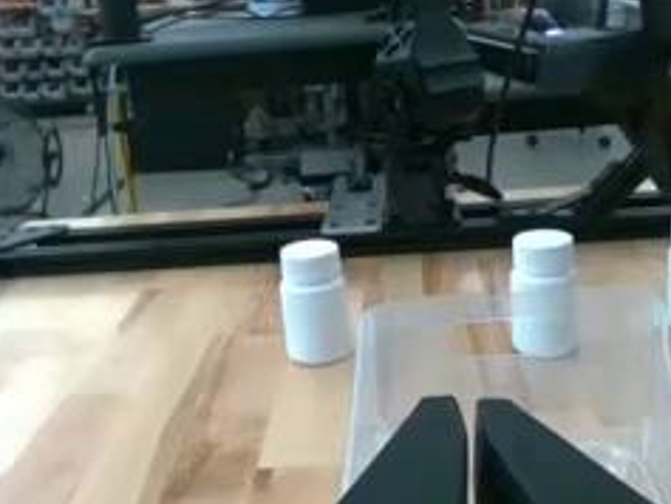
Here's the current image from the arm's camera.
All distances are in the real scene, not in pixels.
the spot at pixel column 32, row 448 / the spot at pixel column 58, row 465 distance: 30 mm
farther target (the spot at pixel column 86, row 301, the spot at pixel column 43, row 242): the spot at pixel column 43, row 242
measured depth of the spot at pixel column 58, row 465: 489 mm
estimated 3D distance, the spot at pixel column 230, row 400 to the spot at pixel column 86, row 301: 219 mm
depth margin the spot at pixel column 437, row 86 over the spot at pixel column 230, row 400: 147 mm
Euclidean distance the spot at pixel column 578, row 43 to the spot at pixel column 43, row 242: 491 mm
sensor-to-spot at pixel column 578, row 43 distance: 579 mm
depth reading for the spot at pixel column 32, row 448: 510 mm
